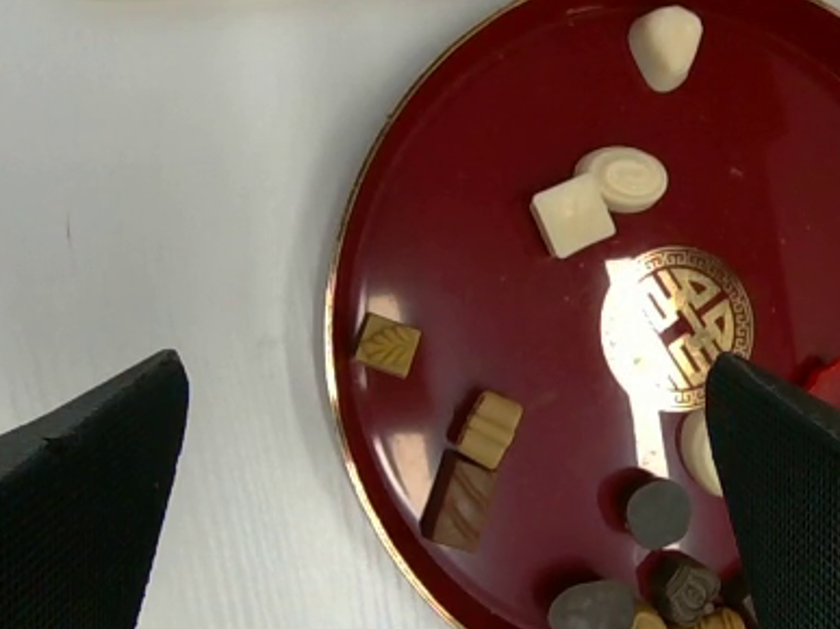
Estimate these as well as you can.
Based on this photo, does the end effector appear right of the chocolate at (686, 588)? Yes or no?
no
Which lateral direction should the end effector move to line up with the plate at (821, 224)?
right
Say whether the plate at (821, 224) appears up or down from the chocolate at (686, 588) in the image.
up
